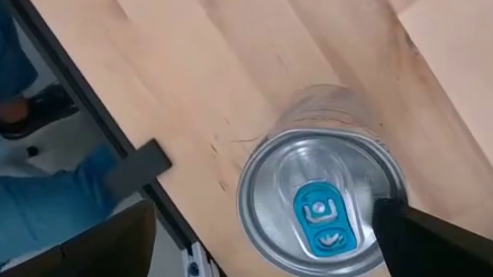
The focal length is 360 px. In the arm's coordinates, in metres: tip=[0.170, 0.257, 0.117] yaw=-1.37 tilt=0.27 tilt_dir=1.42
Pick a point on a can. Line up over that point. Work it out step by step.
Can: pixel (320, 169)
Spot straight below the gripper: (275, 202)
Offset right in the picture: about 0.014 m
Offset up in the picture: about 0.012 m
Picture right, in the arm's axes = (cos(yaw), sin(yaw)) = (cos(-1.37), sin(-1.37)) = (0.199, -0.980)
Picture up, in the arm's axes = (-sin(yaw), cos(yaw)) = (0.980, 0.199)
Move = offset right * picture right + offset up * picture up = 0.014 * (0.199, -0.980) + 0.012 * (0.980, 0.199) = (0.015, -0.011) m
Goal = tip + move = (0.170, 0.257) + (0.015, -0.011) = (0.185, 0.246) m
Length of the move = sqrt(0.015^2 + (-0.011)^2) = 0.019 m
Lined up before moving (within 0.02 m)? 0.019 < 0.02, so yes
